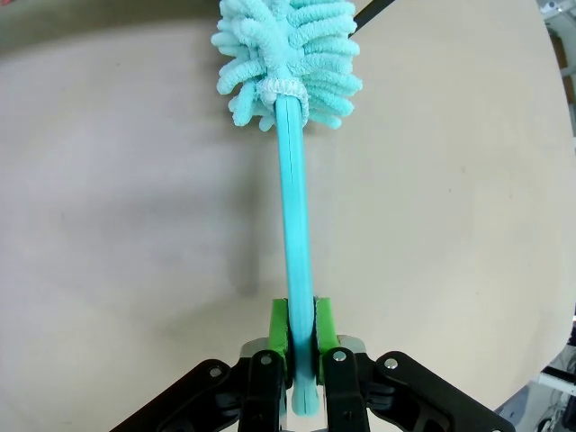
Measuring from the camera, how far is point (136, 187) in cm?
17.1

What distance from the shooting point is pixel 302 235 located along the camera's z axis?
125 millimetres

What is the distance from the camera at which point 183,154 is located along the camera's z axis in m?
0.179

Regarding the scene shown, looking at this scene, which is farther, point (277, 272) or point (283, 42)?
point (277, 272)

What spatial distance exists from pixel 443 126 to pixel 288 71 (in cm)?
17.9

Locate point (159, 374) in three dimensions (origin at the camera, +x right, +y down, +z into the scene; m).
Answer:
(-0.084, 0.097, 0.179)

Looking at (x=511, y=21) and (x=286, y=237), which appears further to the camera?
(x=511, y=21)

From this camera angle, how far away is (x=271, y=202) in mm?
199

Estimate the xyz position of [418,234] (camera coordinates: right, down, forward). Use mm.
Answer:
(98, 10, 242)

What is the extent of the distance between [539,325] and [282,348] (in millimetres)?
425

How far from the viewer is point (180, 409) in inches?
3.22

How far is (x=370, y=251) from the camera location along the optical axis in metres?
0.227

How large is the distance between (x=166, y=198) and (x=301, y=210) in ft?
0.302

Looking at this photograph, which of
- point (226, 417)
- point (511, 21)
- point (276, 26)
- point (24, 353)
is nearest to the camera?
point (226, 417)

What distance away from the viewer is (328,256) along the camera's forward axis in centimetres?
21.5

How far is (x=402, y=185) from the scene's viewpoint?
0.769 feet

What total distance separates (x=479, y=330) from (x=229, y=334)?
0.251 metres

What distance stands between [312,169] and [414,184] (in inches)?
3.40

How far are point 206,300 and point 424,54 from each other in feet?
0.840

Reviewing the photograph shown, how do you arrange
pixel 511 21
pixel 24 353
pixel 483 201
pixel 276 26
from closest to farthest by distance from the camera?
pixel 276 26 → pixel 24 353 → pixel 483 201 → pixel 511 21

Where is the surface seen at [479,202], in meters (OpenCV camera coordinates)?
(0.173, -0.018, 0.269)

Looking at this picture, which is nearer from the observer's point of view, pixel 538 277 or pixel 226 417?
pixel 226 417

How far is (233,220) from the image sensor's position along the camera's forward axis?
0.192 meters
